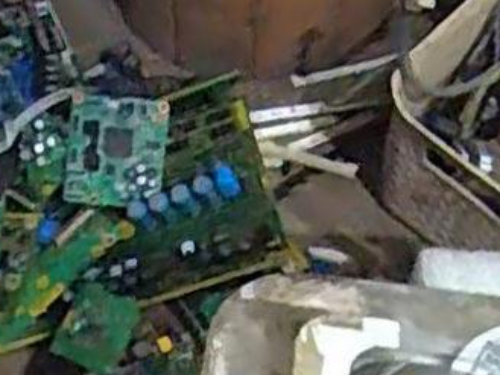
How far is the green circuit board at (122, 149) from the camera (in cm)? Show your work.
Edge pixels: (107, 94), (107, 208)
Actual size ≈ 9.8 cm
Size in pixels = 208 - 94 = 114 px
Focal length ≈ 980 px
Distance from the camera = focal length × actual size / size in pixels = 980 × 9.8 / 114 = 84.2 cm
